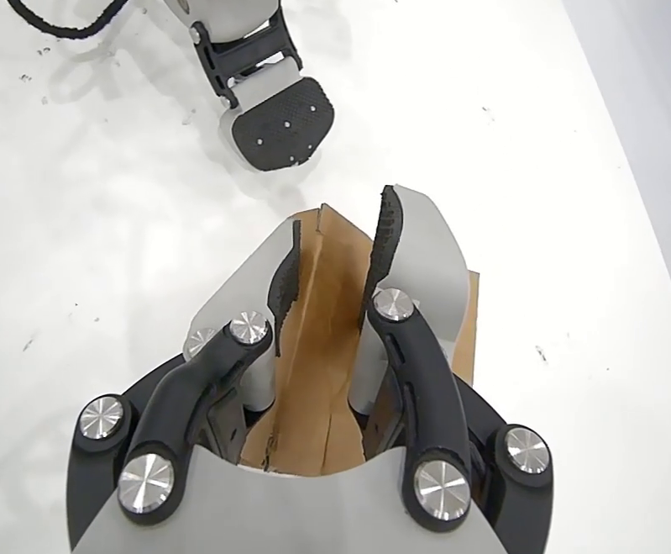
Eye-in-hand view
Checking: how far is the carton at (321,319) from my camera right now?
I'd say 5.3 inches.

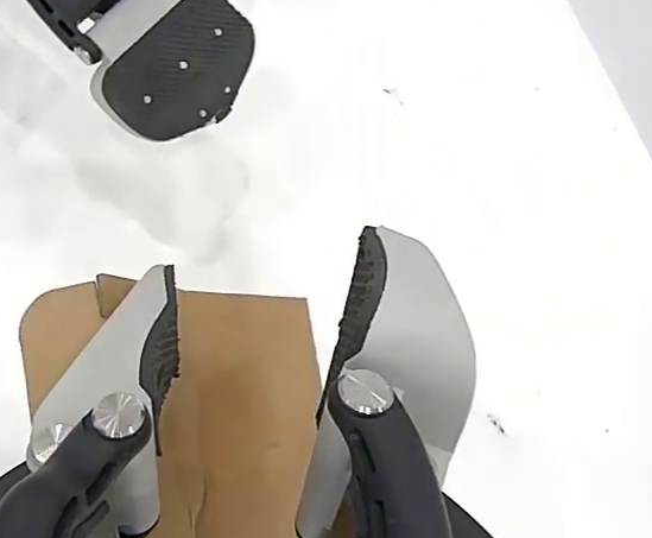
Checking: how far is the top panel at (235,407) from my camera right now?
I'd say 9.9 inches.

